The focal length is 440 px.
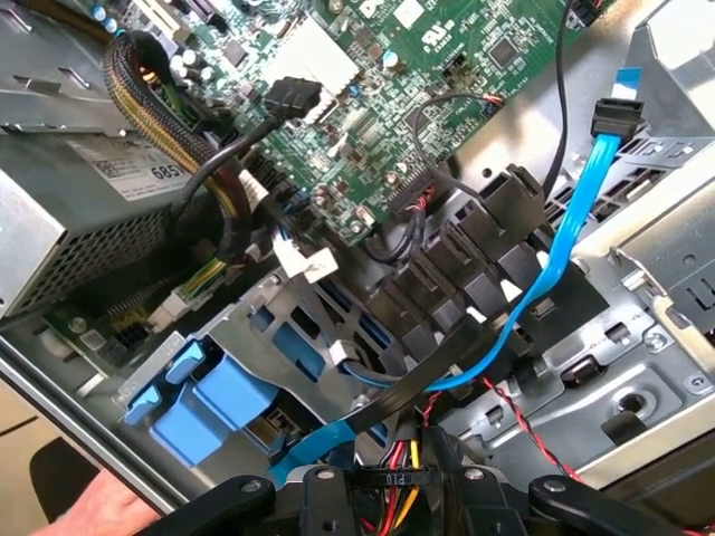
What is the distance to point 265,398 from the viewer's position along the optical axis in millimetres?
176

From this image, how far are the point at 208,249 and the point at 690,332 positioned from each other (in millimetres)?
276

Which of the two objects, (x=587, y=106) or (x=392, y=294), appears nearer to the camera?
(x=392, y=294)

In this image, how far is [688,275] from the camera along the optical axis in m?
0.187

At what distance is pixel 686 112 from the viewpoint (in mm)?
177

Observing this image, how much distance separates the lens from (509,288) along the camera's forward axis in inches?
8.02

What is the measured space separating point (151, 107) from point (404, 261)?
0.144 metres

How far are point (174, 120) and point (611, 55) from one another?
0.791 feet

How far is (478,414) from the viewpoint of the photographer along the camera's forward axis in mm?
227

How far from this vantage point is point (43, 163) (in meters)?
0.168

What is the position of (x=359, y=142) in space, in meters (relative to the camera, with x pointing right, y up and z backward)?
(0.002, 0.081, -0.272)

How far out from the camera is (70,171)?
177mm

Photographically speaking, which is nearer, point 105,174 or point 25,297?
point 25,297

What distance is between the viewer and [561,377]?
0.676 feet

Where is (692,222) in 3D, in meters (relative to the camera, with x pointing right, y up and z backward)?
(0.140, 0.021, -0.182)

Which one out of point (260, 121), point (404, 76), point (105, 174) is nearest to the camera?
point (105, 174)

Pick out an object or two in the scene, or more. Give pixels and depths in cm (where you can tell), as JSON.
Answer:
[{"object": "blue carrier", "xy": [208, 401], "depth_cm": 17.8}, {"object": "blue SATA cable", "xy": [571, 236]}]

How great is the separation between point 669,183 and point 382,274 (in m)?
0.173
